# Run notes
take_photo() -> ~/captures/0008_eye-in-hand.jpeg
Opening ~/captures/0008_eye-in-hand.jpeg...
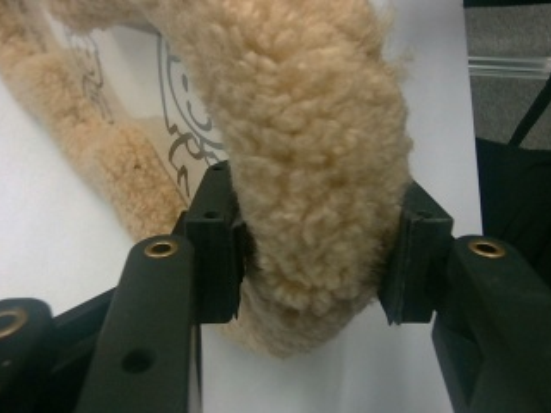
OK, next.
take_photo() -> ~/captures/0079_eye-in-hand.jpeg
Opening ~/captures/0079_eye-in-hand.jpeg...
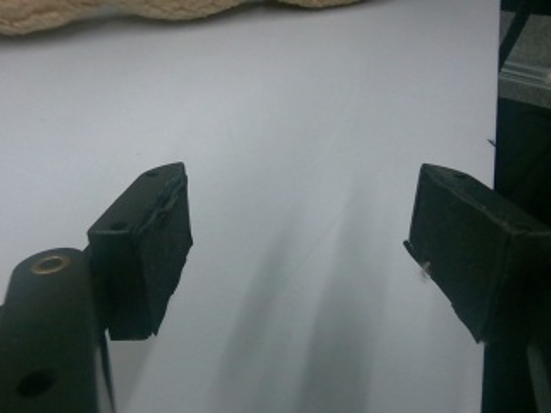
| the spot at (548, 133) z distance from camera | 30 cm. |
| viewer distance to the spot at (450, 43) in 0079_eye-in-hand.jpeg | 21 cm. |
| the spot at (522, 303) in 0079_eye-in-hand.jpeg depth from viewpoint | 7 cm. |
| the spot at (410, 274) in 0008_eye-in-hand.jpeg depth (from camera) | 8 cm. |
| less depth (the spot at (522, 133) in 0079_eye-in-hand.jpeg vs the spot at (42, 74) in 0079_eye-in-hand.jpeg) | The spot at (42, 74) in 0079_eye-in-hand.jpeg. |
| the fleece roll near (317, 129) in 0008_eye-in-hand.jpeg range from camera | 7 cm. |
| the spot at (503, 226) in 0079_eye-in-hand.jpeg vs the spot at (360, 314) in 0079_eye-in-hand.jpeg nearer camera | The spot at (503, 226) in 0079_eye-in-hand.jpeg. |
